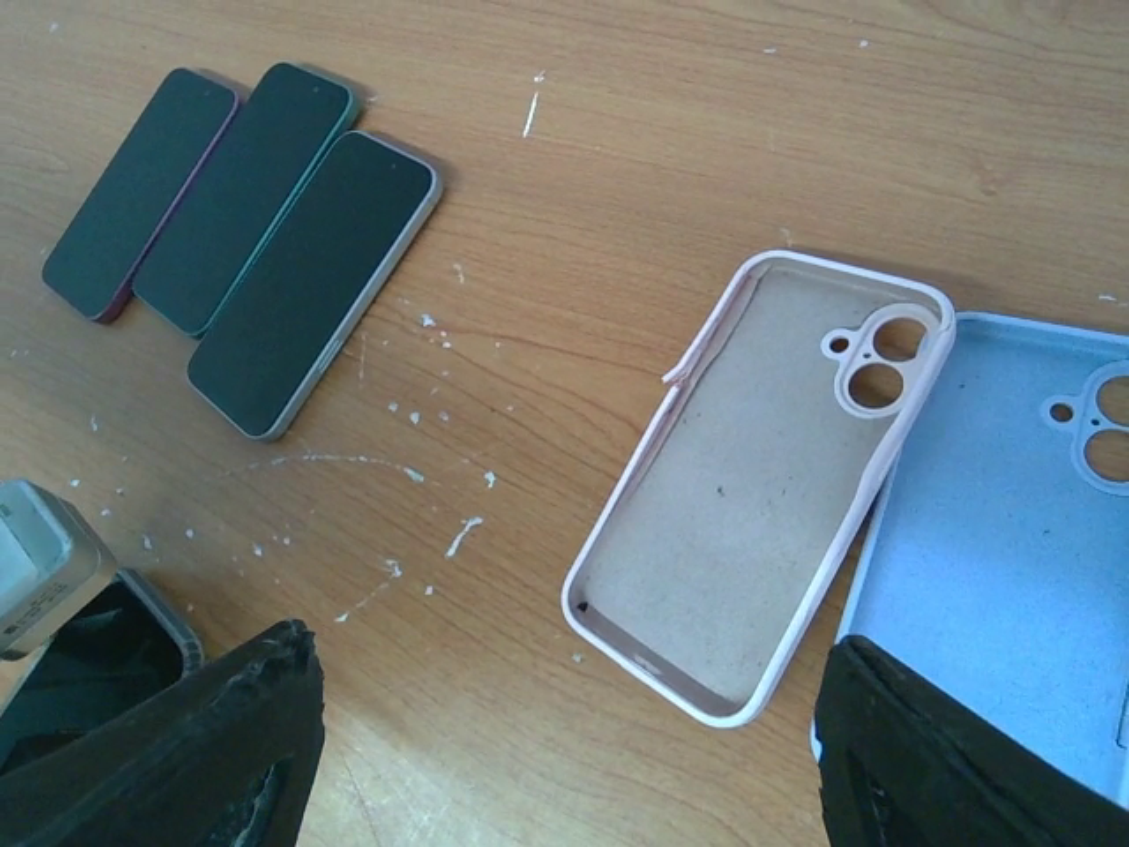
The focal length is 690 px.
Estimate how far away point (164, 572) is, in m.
0.312
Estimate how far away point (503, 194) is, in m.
0.305
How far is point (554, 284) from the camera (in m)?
0.284
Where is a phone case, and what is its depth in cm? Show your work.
Location: (702, 569)
Edge pixels: (644, 681), (856, 269)
Apparent span = sqrt((856 - 644)**2 + (681 - 269)**2) = 463 px
True span ~ 15.4 cm
Depth = focal length * true span / apparent span = 690 * 15.4 / 463 = 23.0 cm
